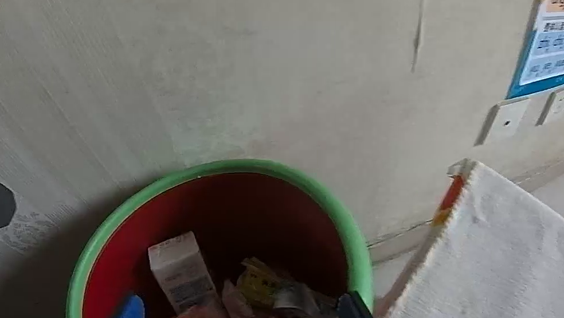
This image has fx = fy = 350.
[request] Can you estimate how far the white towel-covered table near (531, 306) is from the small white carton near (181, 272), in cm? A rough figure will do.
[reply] 33
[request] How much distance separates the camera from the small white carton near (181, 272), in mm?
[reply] 341
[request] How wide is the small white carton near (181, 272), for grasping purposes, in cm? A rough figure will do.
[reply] 5
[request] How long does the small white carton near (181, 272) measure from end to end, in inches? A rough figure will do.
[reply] 3
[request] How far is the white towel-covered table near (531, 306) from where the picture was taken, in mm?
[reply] 211
